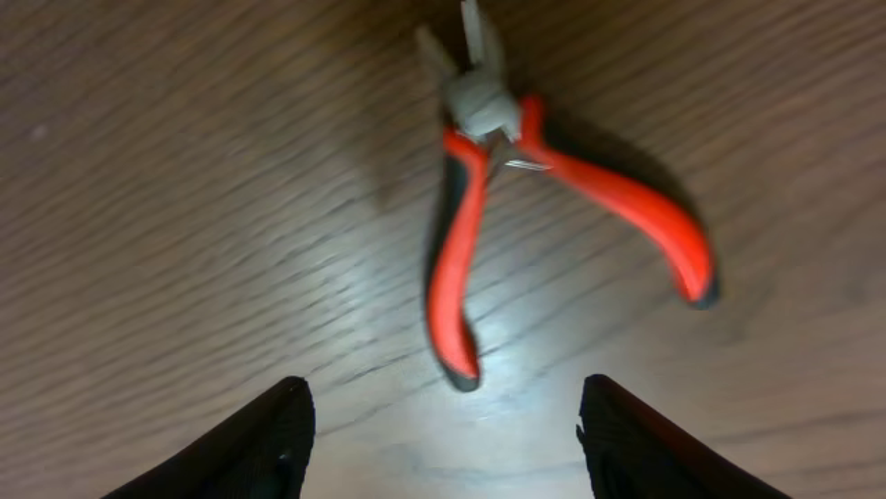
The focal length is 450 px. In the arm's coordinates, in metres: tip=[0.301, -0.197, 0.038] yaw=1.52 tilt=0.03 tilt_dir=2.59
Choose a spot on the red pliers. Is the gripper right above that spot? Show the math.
Red pliers: at (487, 112)
Going straight down, the gripper lands at: (437, 318)
Offset right in the picture ~ 0.011 m
Offset up in the picture ~ 0.057 m
Picture right, in the arm's axes = (cos(yaw), sin(yaw)) = (cos(1.52), sin(1.52)) = (0.051, 0.999)
Picture up, in the arm's axes = (-sin(yaw), cos(yaw)) = (-0.999, 0.051)
Move = offset right * picture right + offset up * picture up = 0.011 * (0.051, 0.999) + 0.057 * (-0.999, 0.051) = (-0.056, 0.014) m
Goal = tip + move = (0.301, -0.197) + (-0.056, 0.014) = (0.245, -0.183) m
Length of the move = sqrt((-0.056)**2 + 0.014**2) = 0.058 m
Lined up (within 0.02 m)? 0.058 >= 0.02, so no
